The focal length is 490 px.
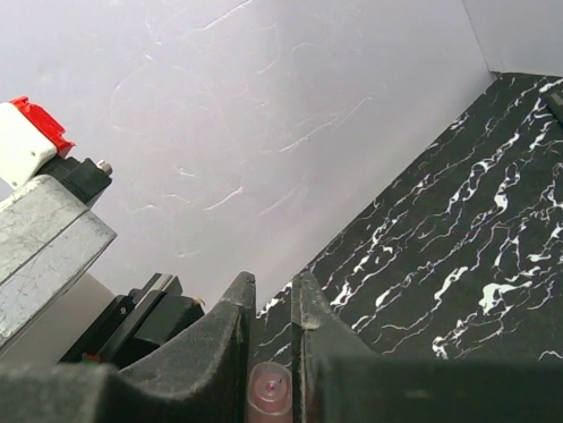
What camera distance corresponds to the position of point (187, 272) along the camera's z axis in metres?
0.672

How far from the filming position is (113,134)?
577mm

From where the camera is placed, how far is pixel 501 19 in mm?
717

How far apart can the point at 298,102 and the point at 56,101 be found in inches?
11.79

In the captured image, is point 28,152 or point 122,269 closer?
point 28,152

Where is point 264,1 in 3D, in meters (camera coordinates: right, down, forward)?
(-0.020, -0.258, 0.613)

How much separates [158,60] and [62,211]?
49.9cm

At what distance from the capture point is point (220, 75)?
615mm

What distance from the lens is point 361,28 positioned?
0.688 m

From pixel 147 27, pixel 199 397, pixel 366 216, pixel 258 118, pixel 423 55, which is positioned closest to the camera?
pixel 199 397

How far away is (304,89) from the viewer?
673mm

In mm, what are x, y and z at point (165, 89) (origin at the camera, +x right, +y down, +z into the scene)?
(-135, -144, 589)

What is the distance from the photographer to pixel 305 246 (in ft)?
2.369

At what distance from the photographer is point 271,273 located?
0.715m

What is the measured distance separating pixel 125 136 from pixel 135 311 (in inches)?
17.80

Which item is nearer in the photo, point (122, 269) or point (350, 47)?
point (122, 269)

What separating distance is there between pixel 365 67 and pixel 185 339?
2.204 feet

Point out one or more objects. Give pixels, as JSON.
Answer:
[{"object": "pale pink cap", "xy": [269, 408]}]
